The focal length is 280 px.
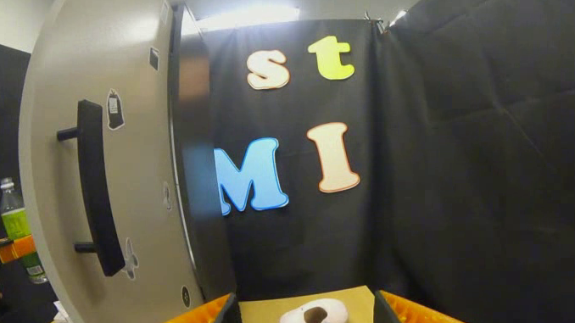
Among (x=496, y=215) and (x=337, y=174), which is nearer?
(x=496, y=215)

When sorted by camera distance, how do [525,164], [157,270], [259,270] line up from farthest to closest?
1. [259,270]
2. [525,164]
3. [157,270]

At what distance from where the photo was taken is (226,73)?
107.1cm

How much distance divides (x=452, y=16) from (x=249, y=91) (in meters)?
0.816

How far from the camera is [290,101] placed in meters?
1.041

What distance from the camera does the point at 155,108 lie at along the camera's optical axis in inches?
15.18

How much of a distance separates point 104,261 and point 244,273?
90.9 cm

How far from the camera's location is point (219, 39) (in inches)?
43.33

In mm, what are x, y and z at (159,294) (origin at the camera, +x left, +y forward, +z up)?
(165, 277, -187)

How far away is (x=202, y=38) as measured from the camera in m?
0.636

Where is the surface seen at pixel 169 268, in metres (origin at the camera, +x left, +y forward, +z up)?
(0.173, 0.335, -0.170)

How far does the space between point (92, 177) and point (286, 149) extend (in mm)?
863

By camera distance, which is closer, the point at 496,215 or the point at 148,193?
the point at 148,193

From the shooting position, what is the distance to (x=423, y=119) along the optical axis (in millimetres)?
793

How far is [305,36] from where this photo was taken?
110.9cm

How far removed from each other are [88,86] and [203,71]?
1.645 feet

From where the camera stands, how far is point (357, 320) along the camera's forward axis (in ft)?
2.049

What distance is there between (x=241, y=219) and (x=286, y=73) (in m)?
0.684

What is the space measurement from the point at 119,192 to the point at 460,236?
2.532 feet

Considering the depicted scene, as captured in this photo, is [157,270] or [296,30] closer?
[157,270]

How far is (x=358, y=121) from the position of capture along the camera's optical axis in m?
1.006

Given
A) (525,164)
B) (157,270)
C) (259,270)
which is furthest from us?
(259,270)

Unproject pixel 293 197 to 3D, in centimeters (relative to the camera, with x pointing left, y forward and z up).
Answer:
(-1.9, 97.0, -14.9)
